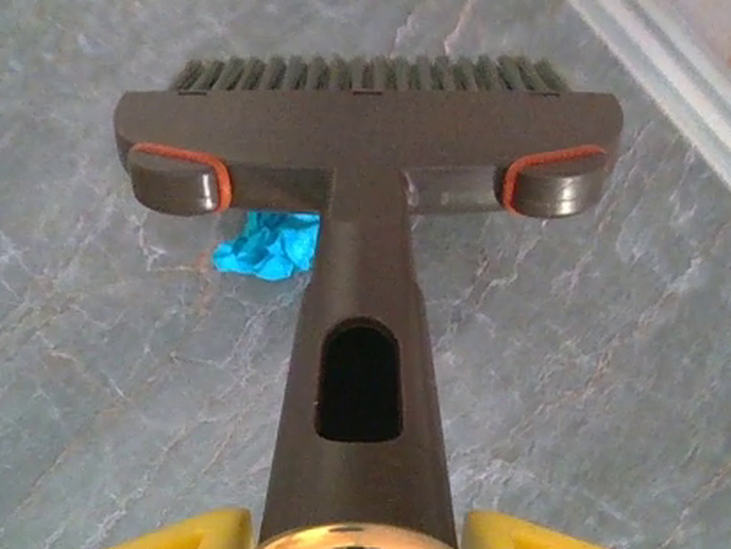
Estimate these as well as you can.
Camera-to-spot at [475, 76] range, in inches? Leave out the unit.
Answer: 8.7
For the log: distance between the spot at [20, 470] and the spot at [475, 76], in inches? Leave out the unit.
Answer: 8.9
Tell me how far into the scene the spot at [0, 179] sits, measured from the camera. [inches] Leave out the unit.
Answer: 11.7
What distance separates the spot at [20, 470] from the camera, in inches? Leave out the unit.
Answer: 10.5
What's the depth of the spot at [581, 117] in this frame, in inches? Leave out the unit.
Answer: 7.4
Estimate depth: the spot at [421, 136]. [inches] Leave out the unit.
Answer: 7.0
If I'm looking through this camera, how far away is the spot at [451, 225], in inches? Leave out the unit.
Answer: 11.7
